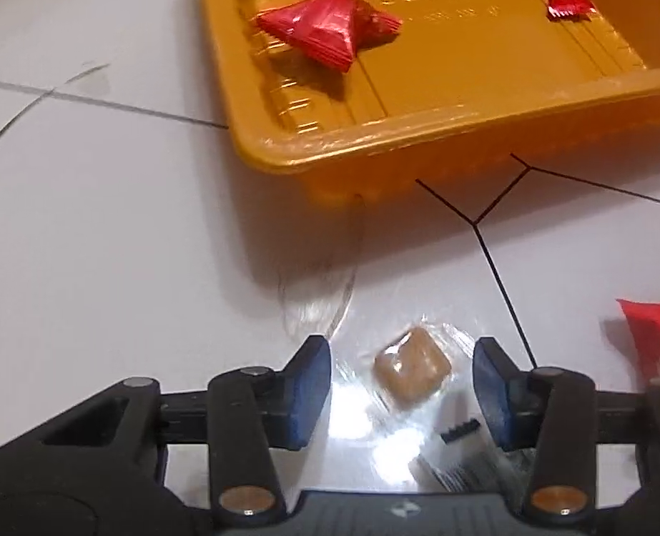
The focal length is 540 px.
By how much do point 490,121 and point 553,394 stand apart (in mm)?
101

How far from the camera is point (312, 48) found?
9.23 inches

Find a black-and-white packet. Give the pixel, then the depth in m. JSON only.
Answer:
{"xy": [461, 452], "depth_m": 0.159}

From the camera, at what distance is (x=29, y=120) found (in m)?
0.254

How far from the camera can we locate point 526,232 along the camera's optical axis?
22.1 centimetres

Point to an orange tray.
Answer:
(568, 109)

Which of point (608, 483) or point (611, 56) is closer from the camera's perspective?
point (608, 483)

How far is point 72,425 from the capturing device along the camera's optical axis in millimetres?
83

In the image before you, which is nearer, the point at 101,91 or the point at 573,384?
the point at 573,384

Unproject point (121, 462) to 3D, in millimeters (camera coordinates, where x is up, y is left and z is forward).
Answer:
(-29, 31, 70)

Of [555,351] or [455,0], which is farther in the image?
[455,0]

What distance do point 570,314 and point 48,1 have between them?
0.381m

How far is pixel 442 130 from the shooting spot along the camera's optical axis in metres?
0.158

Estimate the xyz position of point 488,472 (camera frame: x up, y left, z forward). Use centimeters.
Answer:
(-6.5, -4.7, 15.3)

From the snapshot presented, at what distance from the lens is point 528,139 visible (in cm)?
22.0

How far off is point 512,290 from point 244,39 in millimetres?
144

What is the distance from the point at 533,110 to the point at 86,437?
158mm

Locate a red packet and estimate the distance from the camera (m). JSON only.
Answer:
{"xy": [325, 25], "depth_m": 0.232}

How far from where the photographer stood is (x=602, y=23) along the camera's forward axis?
0.287 metres

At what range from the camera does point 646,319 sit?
17.6 cm
